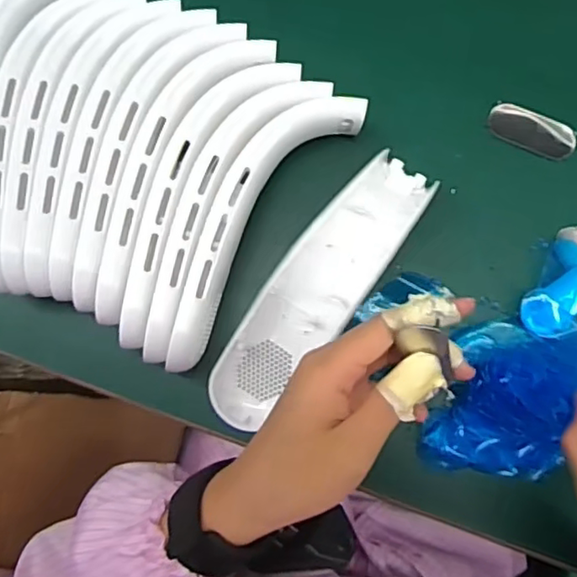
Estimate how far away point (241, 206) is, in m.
0.366
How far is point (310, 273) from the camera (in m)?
0.364
